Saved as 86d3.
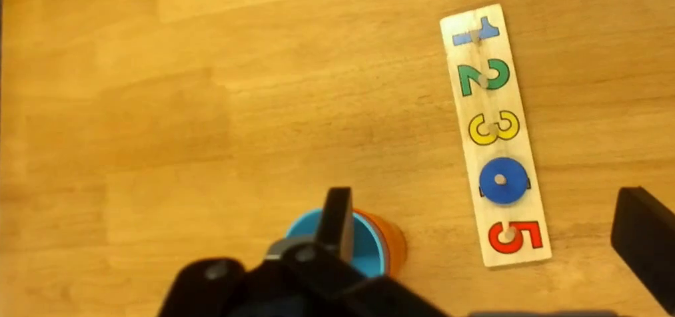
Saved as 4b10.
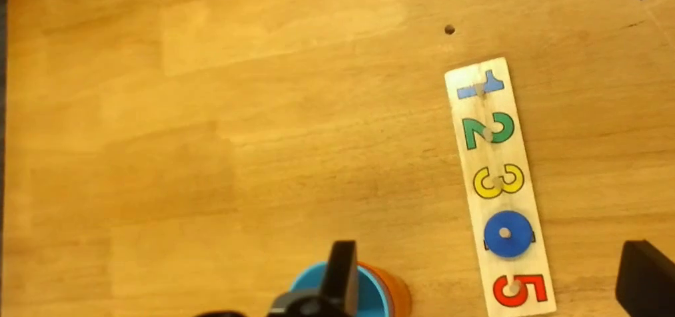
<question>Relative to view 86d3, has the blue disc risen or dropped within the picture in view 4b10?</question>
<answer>Dropped</answer>
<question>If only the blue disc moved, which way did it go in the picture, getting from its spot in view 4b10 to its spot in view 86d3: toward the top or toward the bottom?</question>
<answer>Toward the top</answer>
